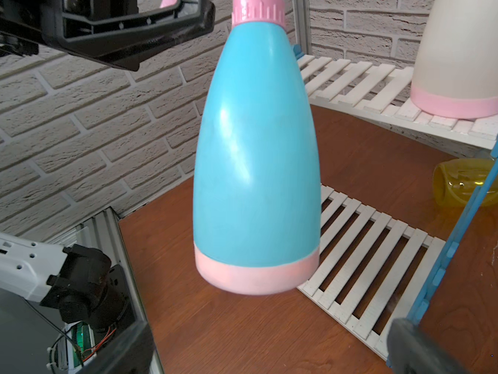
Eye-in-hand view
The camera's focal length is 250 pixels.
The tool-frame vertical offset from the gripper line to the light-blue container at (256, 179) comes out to 38 millimeters up.
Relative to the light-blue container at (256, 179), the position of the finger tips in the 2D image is lower.
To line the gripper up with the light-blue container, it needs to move 9 millimeters left.
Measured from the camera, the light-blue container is 122 millimeters away.
